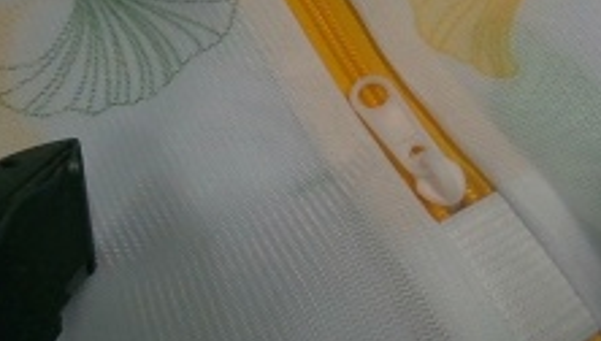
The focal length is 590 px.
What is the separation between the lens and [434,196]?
0.098 m

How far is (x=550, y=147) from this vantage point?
0.103m

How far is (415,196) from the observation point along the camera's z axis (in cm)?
9.8

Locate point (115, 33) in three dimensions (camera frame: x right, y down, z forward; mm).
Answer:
(-36, -26, 113)

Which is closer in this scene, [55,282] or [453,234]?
[55,282]

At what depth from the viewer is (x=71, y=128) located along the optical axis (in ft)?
0.349

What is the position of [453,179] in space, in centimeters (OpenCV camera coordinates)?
(2.6, 0.2, 9.9)

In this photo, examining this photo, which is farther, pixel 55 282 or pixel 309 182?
pixel 309 182

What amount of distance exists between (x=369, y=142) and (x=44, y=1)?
7.0 centimetres

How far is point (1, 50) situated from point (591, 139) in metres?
0.111

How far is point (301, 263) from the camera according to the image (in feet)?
0.279

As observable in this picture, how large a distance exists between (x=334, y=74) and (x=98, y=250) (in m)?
0.050

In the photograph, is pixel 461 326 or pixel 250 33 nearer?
pixel 461 326

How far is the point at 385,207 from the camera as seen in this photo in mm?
97

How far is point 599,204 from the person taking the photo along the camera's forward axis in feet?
0.324

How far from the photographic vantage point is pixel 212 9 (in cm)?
11.3

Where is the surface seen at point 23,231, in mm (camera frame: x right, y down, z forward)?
(-31, 7, 67)

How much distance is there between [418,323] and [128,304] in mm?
42

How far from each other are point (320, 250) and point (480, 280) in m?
0.026

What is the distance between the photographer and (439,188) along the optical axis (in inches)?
3.87

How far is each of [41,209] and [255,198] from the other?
36 millimetres
